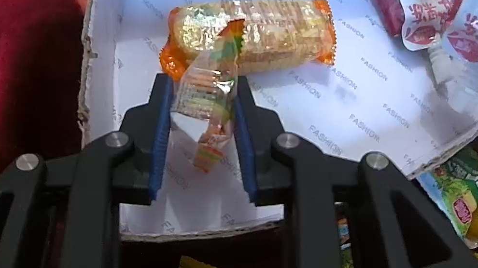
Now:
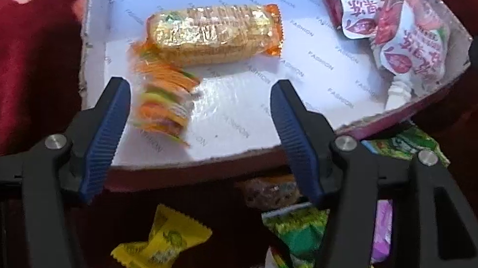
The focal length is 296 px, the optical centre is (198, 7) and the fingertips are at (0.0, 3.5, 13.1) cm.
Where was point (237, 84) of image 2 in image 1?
[281, 98]
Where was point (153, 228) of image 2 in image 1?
out of view
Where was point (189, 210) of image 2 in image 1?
[220, 259]
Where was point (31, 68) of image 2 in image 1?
[19, 74]
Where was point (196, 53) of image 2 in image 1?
[234, 60]
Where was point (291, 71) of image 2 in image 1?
[343, 82]
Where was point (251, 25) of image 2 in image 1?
[300, 25]
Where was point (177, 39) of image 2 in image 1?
[210, 42]
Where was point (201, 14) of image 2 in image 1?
[239, 9]
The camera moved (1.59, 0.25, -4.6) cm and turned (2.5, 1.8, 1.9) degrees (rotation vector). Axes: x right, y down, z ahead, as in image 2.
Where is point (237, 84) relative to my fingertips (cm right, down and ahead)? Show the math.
Same point in image 1: (281, 98)
Lens distortion: too large to triangulate
Depth ≈ 19.5 cm
Right of the camera ≈ 2.7 cm
Down from the camera ≈ 5.2 cm
Offset = (right, down, depth) - fingertips = (2.7, 5.2, 19.5) - (0.0, 3.5, 13.1) = (2.7, 1.7, 6.4) cm
Is that point where the fingertips would close? no
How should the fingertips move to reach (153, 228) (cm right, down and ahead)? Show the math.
Same point in image 1: out of view, so can't triangulate
Depth ≈ 12.2 cm
Right of the camera ≈ -2.3 cm
Down from the camera ≈ 11.6 cm
Offset = (right, down, depth) - fingertips = (-2.3, 11.6, 12.2) - (0.0, 3.5, 13.1) = (-2.3, 8.1, -0.9) cm
Is that point where the fingertips would close? no
